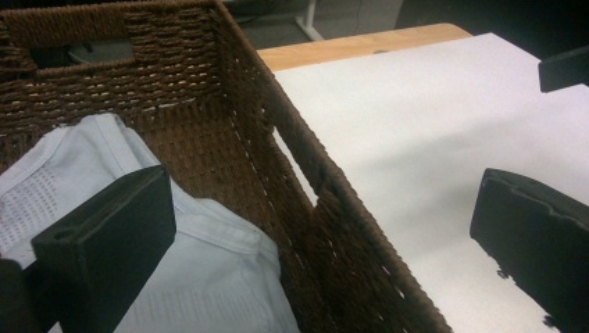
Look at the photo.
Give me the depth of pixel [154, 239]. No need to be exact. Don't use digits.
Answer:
Eighty millimetres
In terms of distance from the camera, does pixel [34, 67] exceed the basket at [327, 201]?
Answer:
Yes
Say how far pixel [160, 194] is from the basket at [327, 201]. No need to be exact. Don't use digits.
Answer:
One hundred four millimetres
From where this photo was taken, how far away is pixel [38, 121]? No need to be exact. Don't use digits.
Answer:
Two hundred ninety-seven millimetres
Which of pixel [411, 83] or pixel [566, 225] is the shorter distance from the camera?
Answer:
Pixel [566, 225]
